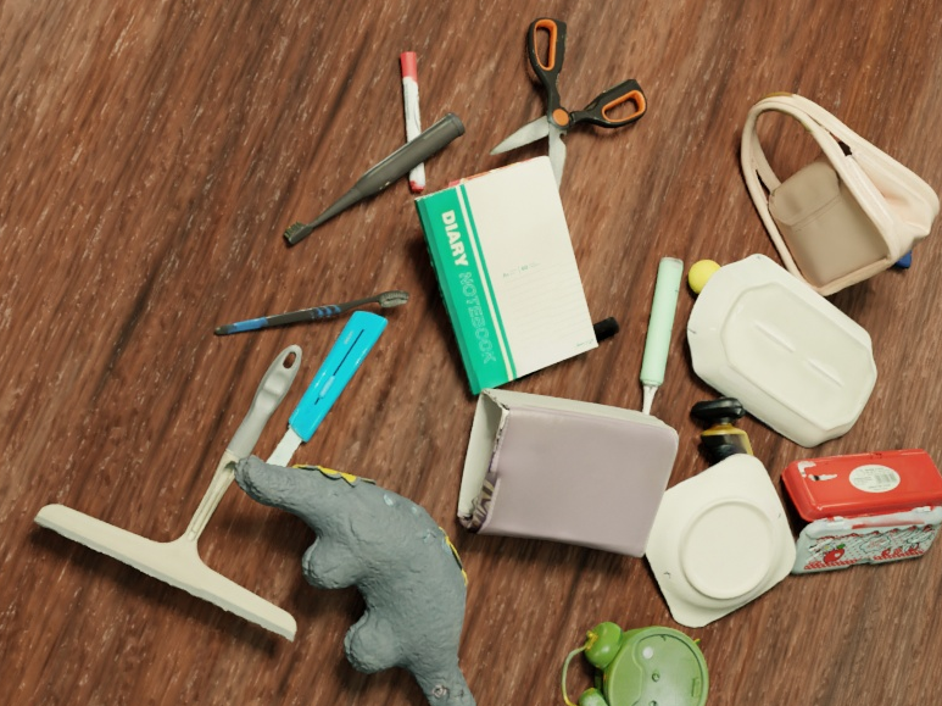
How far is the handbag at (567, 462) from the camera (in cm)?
113.7
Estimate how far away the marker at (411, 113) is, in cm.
115.8
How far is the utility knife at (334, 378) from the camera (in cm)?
108.8
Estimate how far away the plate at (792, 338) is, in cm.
127.0
